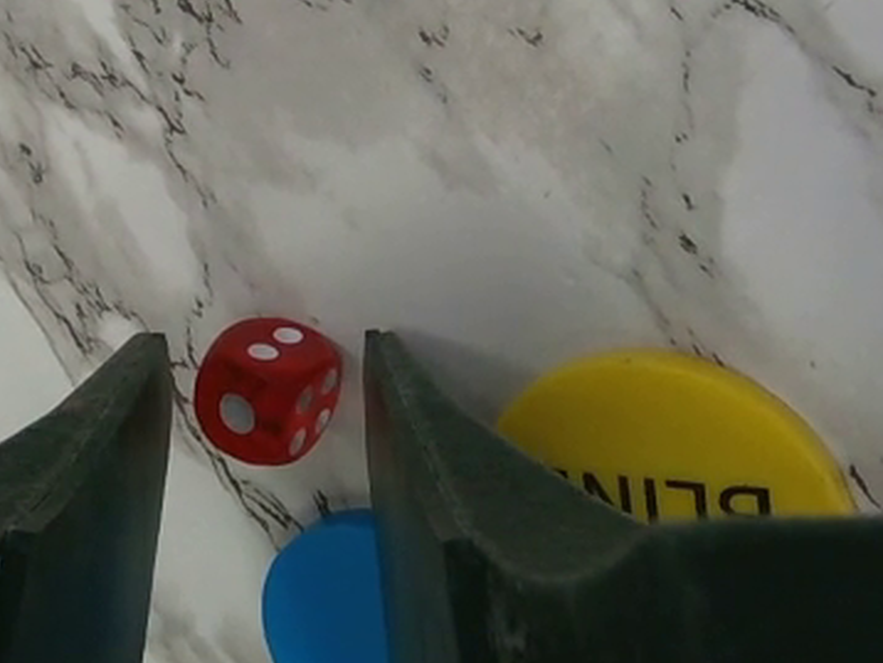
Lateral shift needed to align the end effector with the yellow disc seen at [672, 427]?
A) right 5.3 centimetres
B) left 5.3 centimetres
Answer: A) right 5.3 centimetres
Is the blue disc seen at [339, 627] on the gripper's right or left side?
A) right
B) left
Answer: A) right
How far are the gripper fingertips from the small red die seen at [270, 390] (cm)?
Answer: 0.7 centimetres
